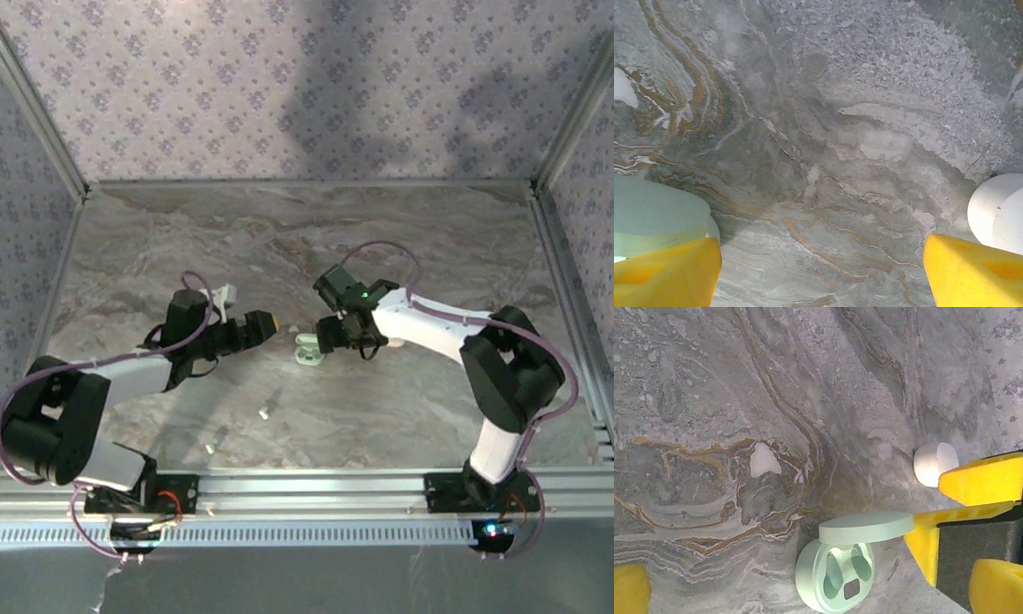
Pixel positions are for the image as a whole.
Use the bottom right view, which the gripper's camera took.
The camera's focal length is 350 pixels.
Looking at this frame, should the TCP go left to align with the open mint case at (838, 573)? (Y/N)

N.

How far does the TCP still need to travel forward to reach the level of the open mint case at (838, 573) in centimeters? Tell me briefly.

Approx. 7.0 cm.

